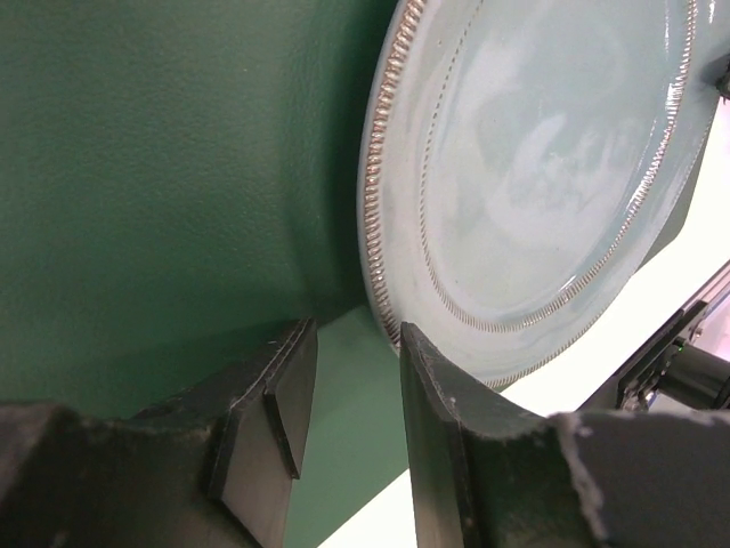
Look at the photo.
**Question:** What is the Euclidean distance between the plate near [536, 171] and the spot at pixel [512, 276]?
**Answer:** 4.8 cm.

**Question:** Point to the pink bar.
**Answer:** I can't answer that: there isn't a pink bar in the photo.

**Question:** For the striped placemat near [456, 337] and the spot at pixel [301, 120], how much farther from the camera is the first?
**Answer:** I don't see the striped placemat anywhere in the frame.

